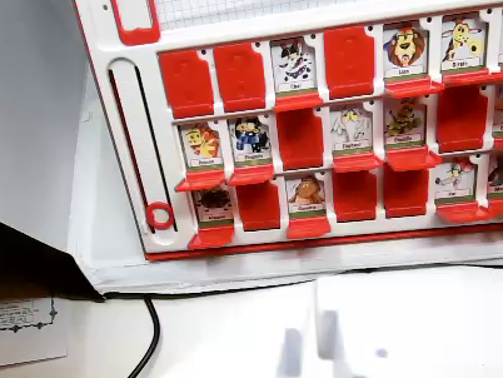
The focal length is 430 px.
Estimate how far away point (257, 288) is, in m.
0.315
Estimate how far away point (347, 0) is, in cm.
24.0
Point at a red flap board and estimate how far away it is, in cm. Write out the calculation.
Location: (184, 71)
Edge pixels: (165, 86), (211, 80)
Apparent size = √((211 − 165)² + (86 − 80)²) = 46 px
Actual size ≈ 2.8 cm
Depth = focal length × actual size / apparent size = 430 × 2.8 / 46 = 26.2 cm
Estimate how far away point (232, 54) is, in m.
0.252
